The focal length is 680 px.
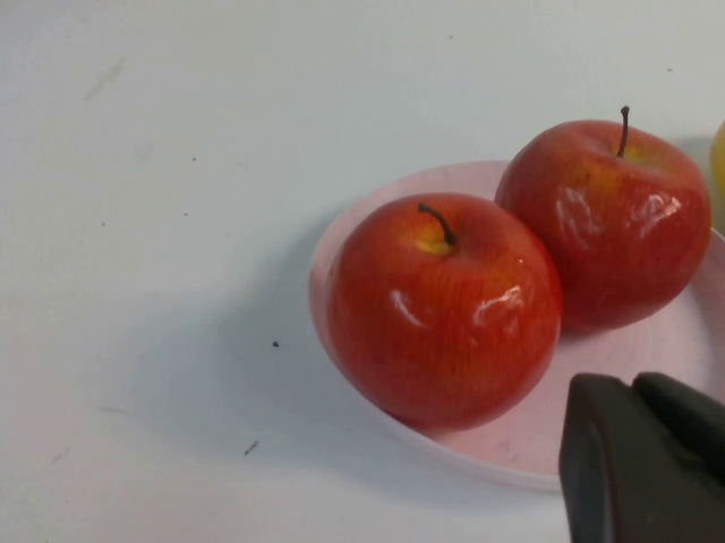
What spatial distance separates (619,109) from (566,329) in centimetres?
20.5

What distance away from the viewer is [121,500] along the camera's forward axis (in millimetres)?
234

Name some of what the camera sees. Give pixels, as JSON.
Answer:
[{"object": "pink plate", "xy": [338, 240]}]

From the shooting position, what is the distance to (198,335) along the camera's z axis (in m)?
0.29

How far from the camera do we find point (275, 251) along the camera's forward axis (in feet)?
1.08

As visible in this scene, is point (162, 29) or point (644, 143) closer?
point (644, 143)

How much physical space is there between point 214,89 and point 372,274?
289 mm

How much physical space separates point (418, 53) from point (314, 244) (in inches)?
8.78

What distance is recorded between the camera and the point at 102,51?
497 millimetres

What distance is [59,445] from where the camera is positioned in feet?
0.82

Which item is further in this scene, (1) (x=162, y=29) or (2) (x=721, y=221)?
(1) (x=162, y=29)

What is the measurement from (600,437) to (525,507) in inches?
6.03

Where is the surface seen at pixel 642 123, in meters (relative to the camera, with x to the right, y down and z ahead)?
(0.171, -0.094, 0.414)

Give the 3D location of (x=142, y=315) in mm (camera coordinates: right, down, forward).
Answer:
(-94, 15, 300)

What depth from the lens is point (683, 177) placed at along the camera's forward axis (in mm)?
235

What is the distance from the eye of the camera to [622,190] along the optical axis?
22.8 centimetres

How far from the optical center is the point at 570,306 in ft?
0.81

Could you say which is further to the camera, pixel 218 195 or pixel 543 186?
pixel 218 195
